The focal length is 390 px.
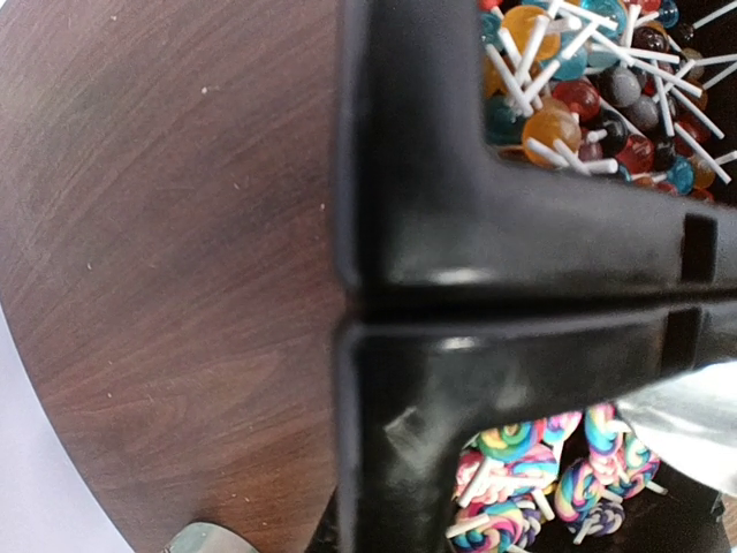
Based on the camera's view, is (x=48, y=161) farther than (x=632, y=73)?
Yes

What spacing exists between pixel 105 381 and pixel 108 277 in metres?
0.074

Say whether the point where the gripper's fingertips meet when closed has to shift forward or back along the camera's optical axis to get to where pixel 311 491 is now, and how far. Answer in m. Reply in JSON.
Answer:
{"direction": "forward", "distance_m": 0.100}

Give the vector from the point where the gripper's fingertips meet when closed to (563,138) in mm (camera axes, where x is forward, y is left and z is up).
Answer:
(1, -51, 95)

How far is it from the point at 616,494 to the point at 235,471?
19.9 cm

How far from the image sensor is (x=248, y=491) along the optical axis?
202mm

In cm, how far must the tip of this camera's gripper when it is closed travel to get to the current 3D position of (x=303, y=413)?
9.9

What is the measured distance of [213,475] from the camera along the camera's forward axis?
0.205 meters

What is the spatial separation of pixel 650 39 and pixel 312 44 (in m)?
0.142

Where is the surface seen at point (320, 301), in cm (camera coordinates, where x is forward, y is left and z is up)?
(17.3, 2.6, -0.6)

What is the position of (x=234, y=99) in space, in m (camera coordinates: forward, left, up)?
(0.164, 0.070, 0.091)

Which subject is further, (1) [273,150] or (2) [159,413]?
(2) [159,413]

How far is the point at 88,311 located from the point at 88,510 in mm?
208

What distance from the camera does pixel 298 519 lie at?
19.9 cm

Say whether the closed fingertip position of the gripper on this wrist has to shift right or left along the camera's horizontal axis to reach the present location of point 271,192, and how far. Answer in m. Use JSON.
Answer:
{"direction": "left", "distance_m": 0.050}

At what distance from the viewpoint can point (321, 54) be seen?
0.504 ft

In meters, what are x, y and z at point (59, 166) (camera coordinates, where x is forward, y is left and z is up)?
(0.192, 0.215, 0.082)

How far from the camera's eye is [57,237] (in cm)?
20.1

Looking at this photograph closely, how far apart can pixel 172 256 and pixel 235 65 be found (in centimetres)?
10.3

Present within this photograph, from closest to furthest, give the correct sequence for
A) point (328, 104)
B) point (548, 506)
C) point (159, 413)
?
point (548, 506) < point (328, 104) < point (159, 413)

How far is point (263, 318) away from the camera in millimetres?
179

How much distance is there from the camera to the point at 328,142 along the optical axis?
6.30 inches

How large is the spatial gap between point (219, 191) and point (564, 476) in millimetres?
192

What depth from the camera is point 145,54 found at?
168mm

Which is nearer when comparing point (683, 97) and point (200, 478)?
point (683, 97)

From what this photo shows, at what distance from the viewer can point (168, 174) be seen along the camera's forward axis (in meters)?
0.177

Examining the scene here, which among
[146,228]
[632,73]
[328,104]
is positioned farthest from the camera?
[146,228]
